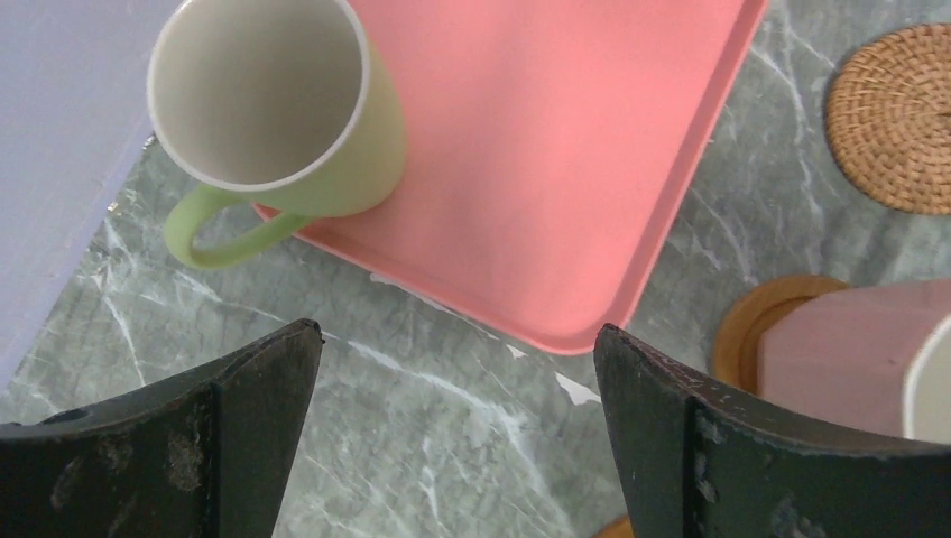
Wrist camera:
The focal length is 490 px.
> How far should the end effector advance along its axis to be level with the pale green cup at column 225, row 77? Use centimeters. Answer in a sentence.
Ignoring sideways offset, the pale green cup at column 225, row 77 is ahead of the fingertips along the gripper's pointing direction by 8.6 centimeters.
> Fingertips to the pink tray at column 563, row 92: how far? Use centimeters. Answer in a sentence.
The distance from the fingertips to the pink tray at column 563, row 92 is 16.7 centimeters.
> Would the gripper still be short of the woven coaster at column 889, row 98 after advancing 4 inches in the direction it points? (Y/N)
Y
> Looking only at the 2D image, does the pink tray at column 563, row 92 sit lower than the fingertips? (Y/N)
N.
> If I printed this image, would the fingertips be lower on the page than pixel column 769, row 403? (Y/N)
N.
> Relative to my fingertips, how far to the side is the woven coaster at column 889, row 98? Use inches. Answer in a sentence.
Seen from the wrist camera, the woven coaster at column 889, row 98 is offset from the fingertips by 8.4 inches to the right.
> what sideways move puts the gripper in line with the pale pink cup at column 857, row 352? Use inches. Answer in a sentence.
The lateral shift required before the jaws line up with the pale pink cup at column 857, row 352 is 5.1 inches to the right.
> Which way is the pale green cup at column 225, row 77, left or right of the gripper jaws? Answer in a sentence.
To bring the tool in line with the pale green cup at column 225, row 77, nudge it left.
